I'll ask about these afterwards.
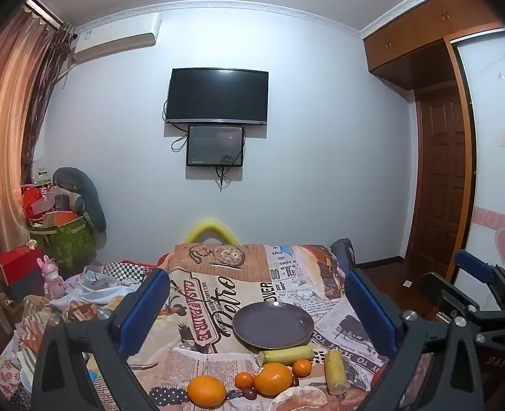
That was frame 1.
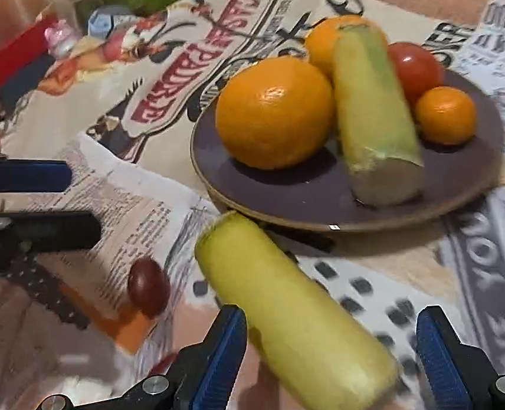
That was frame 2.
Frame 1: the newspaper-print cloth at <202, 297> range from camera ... 565 millimeters.
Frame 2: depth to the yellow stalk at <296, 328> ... 121 millimeters.
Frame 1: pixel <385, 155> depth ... 1716 millimeters.
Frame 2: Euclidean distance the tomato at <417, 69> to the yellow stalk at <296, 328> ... 168 millimeters.
